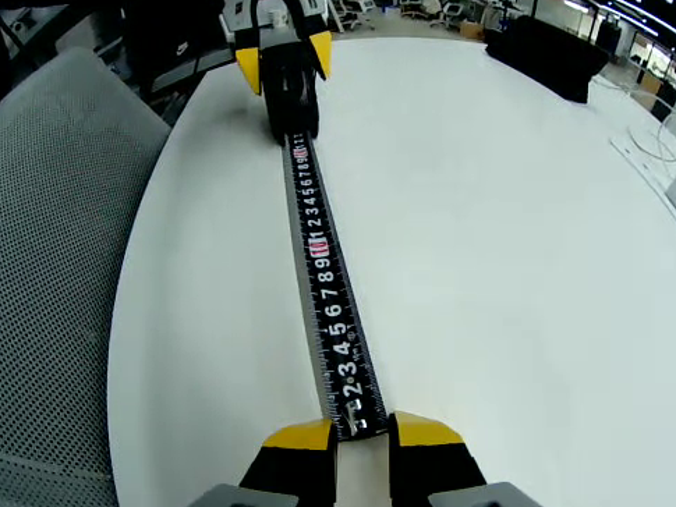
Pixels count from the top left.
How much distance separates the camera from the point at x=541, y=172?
Roughly 0.214 metres.
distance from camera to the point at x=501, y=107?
Roughly 0.290 metres.
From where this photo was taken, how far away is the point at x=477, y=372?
Roughly 0.126 metres.
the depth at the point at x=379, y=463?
Roughly 0.106 metres.
